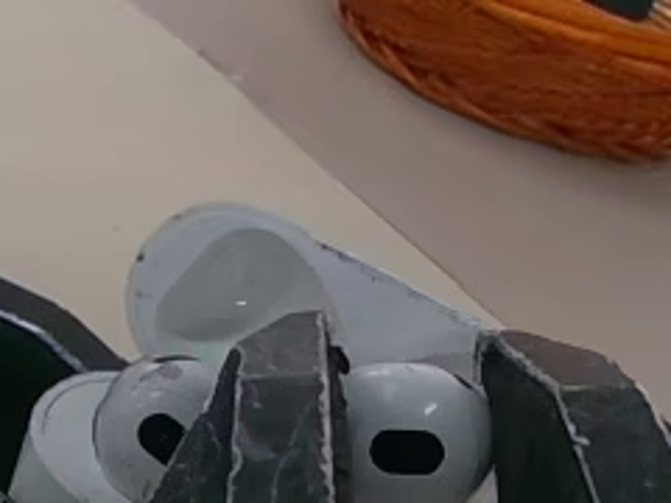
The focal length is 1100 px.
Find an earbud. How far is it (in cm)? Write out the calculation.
Pixel: (146, 414)
Edge pixels: (107, 479), (181, 357)
Apparent size = √((181 − 107)² + (479 − 357)²) = 143 px
Physical size ≈ 1.3 cm
Distance from the camera = focal length × physical size ÷ apparent size = 1100 × 1.3 ÷ 143 = 10.0 cm
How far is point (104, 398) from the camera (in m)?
0.104
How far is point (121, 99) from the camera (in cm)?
36.6
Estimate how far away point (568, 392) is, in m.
0.082
